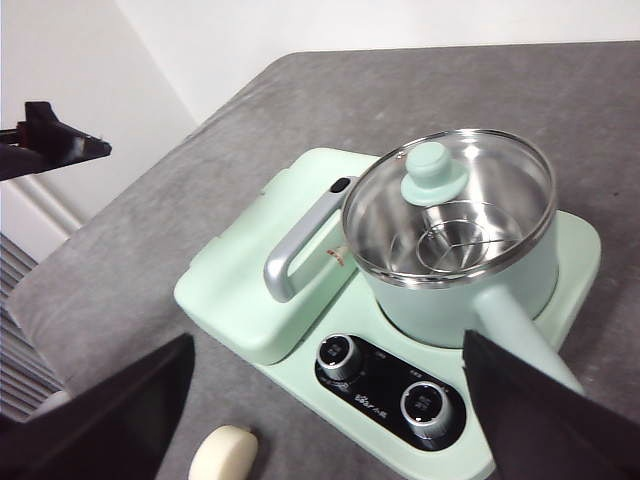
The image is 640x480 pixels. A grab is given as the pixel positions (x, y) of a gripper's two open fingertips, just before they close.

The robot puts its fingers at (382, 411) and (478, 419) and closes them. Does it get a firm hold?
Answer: Yes

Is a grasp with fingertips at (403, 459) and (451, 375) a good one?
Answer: No

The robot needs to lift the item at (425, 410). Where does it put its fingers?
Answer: [[400, 396], [457, 430]]

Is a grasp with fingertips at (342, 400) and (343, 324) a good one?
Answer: No

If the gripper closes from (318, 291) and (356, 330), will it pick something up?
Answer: No

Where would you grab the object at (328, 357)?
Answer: [[337, 322], [348, 403]]

